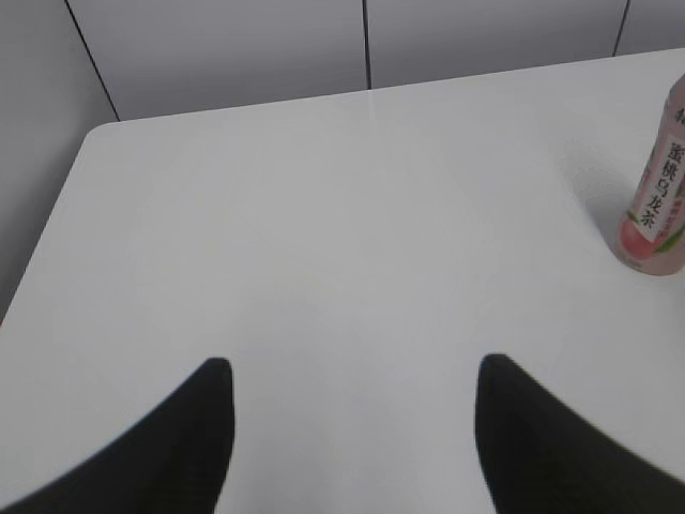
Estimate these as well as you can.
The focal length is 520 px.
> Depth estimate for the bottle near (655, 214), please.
425 mm
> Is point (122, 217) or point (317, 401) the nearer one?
Point (317, 401)
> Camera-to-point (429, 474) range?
351 mm
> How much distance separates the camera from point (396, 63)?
793 mm
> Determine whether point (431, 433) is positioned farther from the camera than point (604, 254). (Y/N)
N
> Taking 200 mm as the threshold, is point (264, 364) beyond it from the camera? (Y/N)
Y
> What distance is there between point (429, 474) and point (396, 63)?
610 mm
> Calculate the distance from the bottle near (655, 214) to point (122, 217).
505 mm
